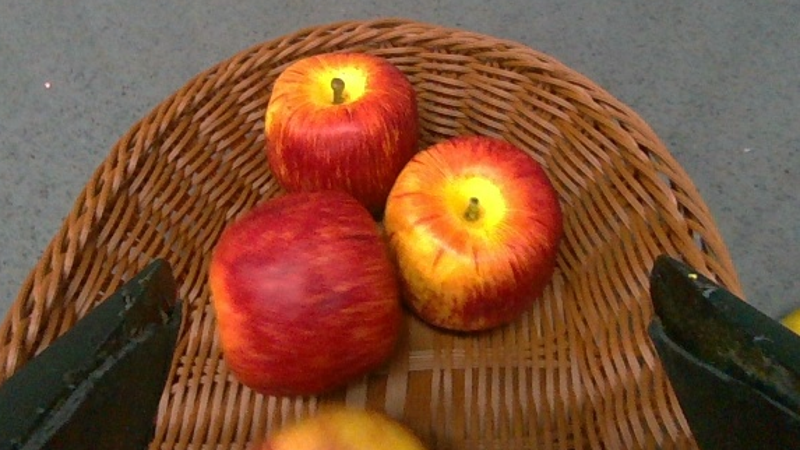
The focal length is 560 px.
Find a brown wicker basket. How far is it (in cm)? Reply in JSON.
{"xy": [563, 390], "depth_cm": 21.2}
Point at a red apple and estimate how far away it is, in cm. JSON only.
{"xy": [472, 215], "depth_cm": 19.7}
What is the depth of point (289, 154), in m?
0.229
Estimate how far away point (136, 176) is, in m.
0.240
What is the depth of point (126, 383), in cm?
8.2
